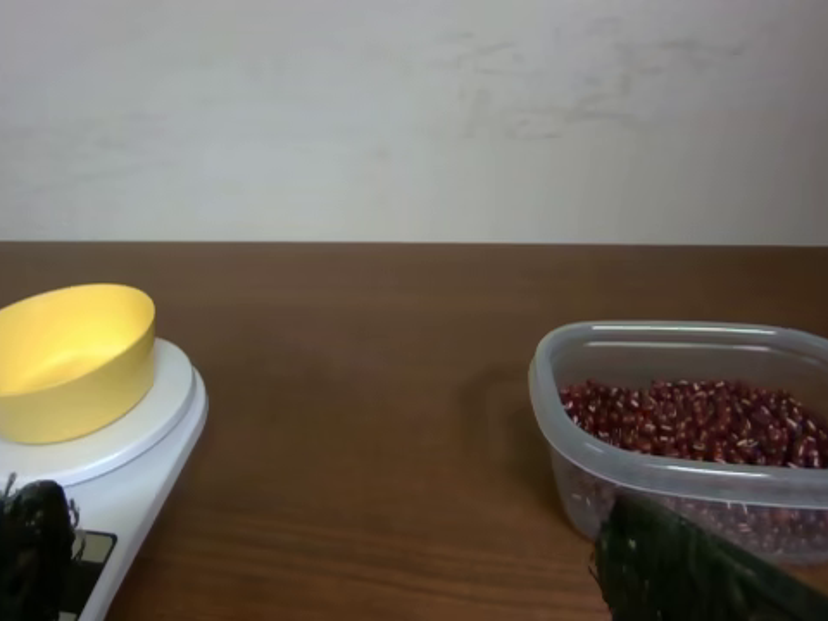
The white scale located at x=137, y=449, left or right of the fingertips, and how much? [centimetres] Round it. 12 centimeters to the left
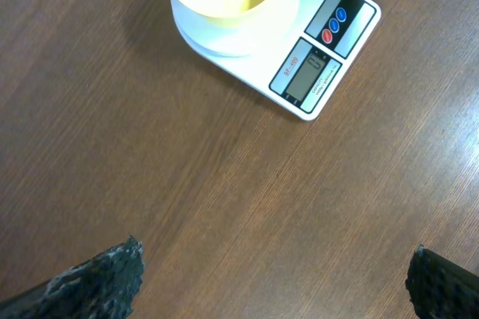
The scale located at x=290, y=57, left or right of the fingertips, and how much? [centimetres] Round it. 1 centimeter to the right
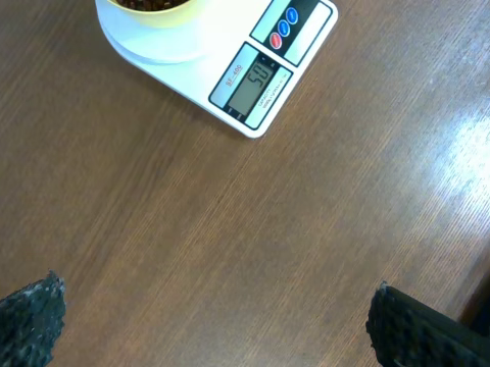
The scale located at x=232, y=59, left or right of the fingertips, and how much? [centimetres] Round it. 1 centimeter to the right
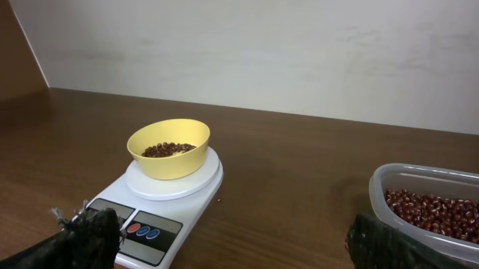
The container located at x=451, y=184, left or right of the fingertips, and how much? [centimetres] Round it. 25 centimeters to the right
